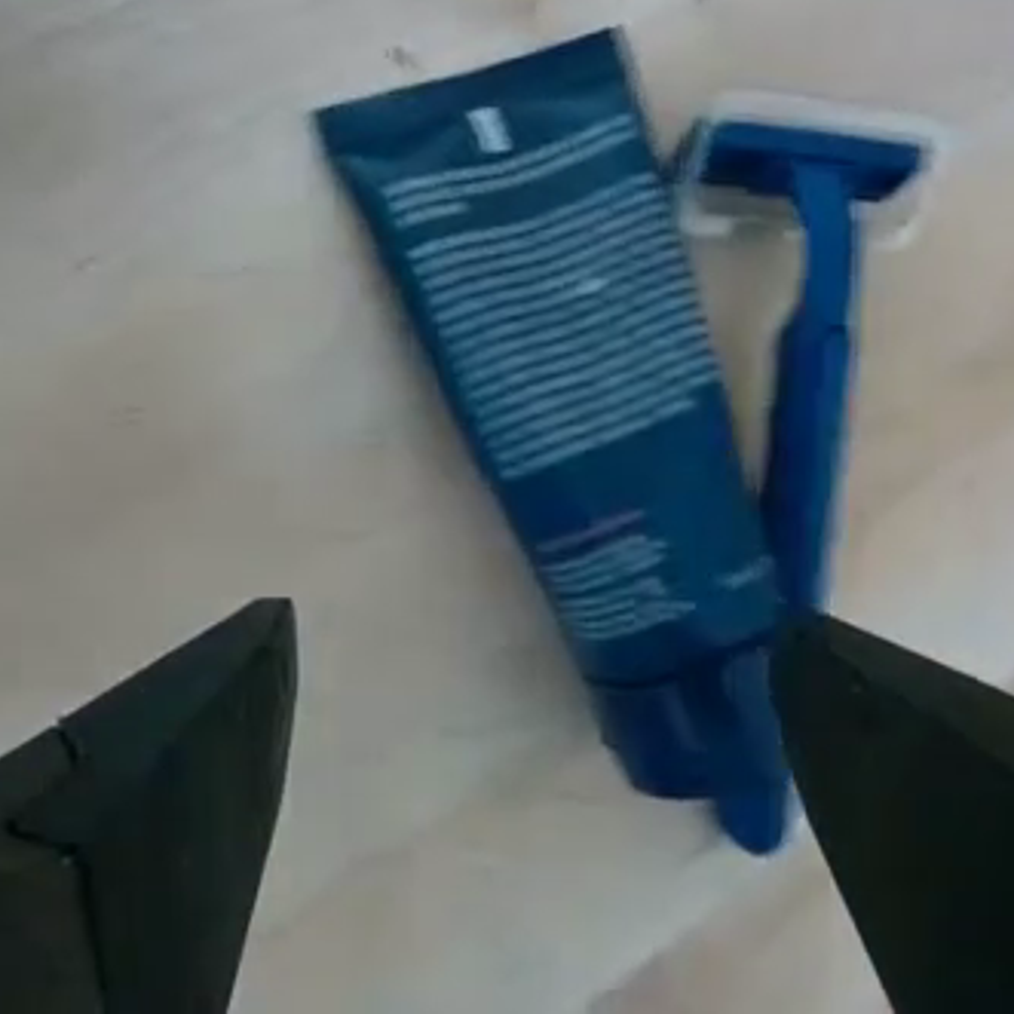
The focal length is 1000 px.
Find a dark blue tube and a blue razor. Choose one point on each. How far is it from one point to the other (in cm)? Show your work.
Dark blue tube: at (565, 375), depth ≈ 13.5 cm
Blue razor: at (810, 436), depth ≈ 14.8 cm
Gap across the image ≈ 3.9 cm
Depth gap = 14.8 − 13.5 = 1.3 cm
Total distance = √(gap across the image² + depth gap²) = √(3.9² + 1.3²) = 4.1 cm
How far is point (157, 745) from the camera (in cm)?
7.0
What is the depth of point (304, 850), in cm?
14.2
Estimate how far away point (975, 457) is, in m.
0.18
